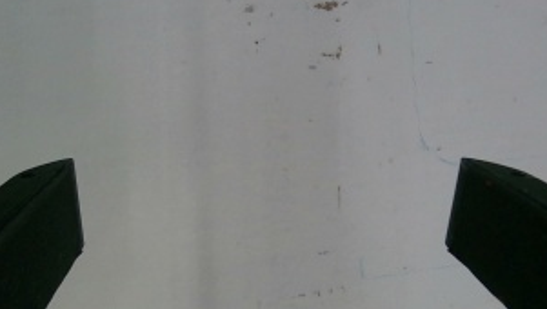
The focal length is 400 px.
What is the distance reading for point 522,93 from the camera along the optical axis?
0.318m

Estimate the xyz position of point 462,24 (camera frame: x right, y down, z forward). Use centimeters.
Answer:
(13.7, -9.5, 30.4)

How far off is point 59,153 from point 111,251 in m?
0.070

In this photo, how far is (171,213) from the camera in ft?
0.822

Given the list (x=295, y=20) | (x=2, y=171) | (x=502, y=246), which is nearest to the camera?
(x=502, y=246)

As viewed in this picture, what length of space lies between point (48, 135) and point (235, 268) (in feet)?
0.481

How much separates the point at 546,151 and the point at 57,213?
35.0 cm

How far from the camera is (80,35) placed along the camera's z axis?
23.5cm

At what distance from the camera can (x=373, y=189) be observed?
11.27 inches

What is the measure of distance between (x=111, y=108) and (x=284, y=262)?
0.152 m

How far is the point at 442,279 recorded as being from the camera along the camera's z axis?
11.82 inches

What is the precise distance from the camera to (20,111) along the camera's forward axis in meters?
0.226

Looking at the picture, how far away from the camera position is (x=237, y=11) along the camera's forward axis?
26.0cm

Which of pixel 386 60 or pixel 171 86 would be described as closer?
pixel 171 86

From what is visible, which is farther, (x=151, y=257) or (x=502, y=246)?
(x=151, y=257)

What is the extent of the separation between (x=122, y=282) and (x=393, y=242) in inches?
7.35

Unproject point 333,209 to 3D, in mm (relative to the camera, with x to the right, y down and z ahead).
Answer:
(40, 38, 279)

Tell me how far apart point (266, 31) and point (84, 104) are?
0.128 meters

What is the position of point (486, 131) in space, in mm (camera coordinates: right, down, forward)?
(155, -17, 310)

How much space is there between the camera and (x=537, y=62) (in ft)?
1.052

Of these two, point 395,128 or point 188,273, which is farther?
point 395,128

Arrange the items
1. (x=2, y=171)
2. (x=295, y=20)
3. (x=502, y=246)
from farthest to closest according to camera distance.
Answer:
(x=295, y=20) → (x=2, y=171) → (x=502, y=246)

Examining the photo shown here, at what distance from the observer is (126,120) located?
243 millimetres
